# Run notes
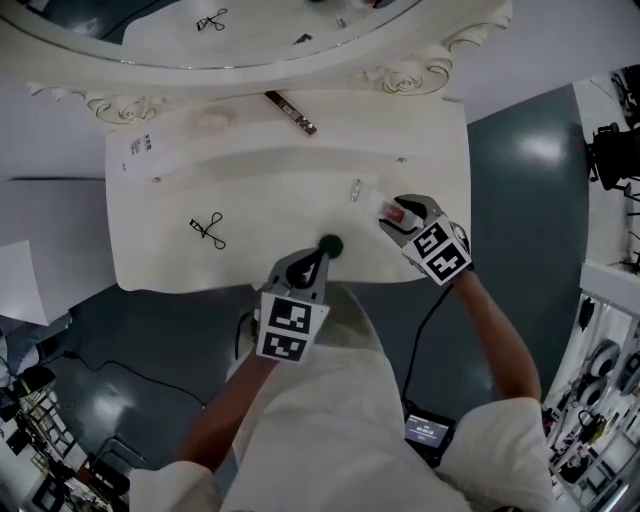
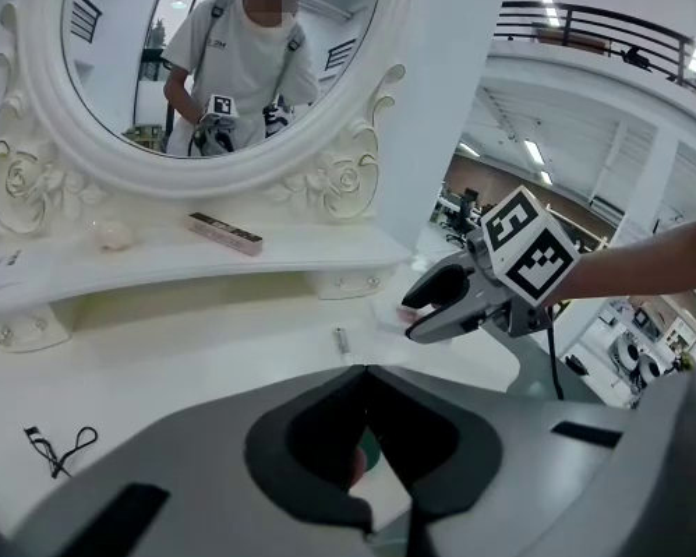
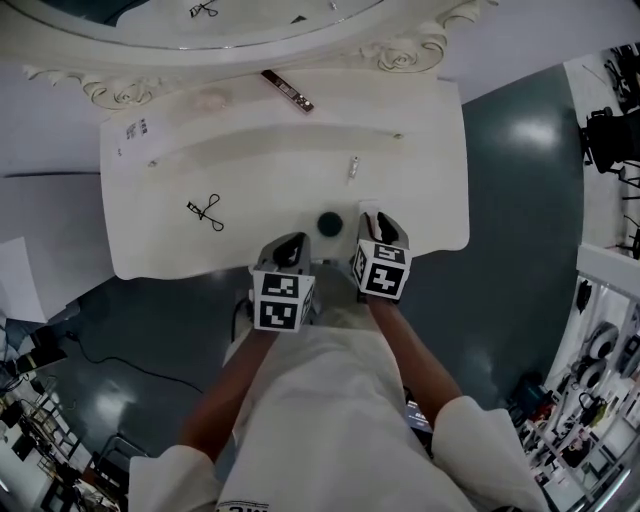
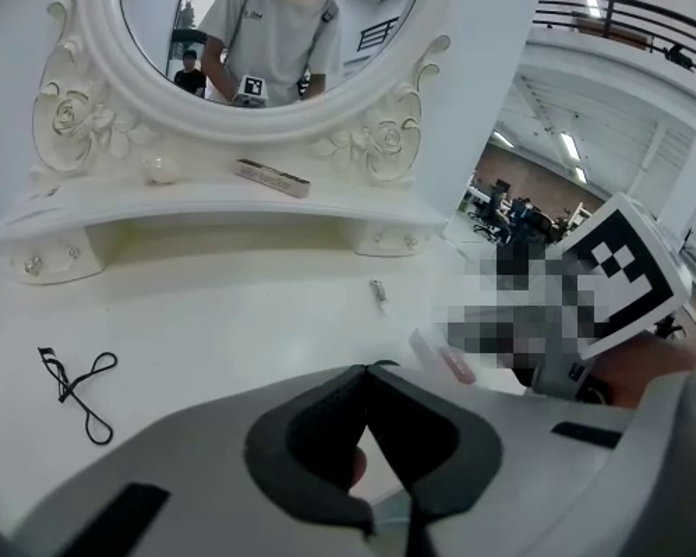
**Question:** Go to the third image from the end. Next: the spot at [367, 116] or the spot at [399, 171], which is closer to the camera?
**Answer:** The spot at [367, 116].

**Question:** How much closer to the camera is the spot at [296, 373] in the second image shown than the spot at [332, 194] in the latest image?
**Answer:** 60 millimeters.

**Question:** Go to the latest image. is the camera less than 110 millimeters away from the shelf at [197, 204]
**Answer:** No.

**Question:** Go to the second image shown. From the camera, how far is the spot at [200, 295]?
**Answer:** 298 millimeters.

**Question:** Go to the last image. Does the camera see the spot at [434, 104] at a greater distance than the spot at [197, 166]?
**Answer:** Yes.

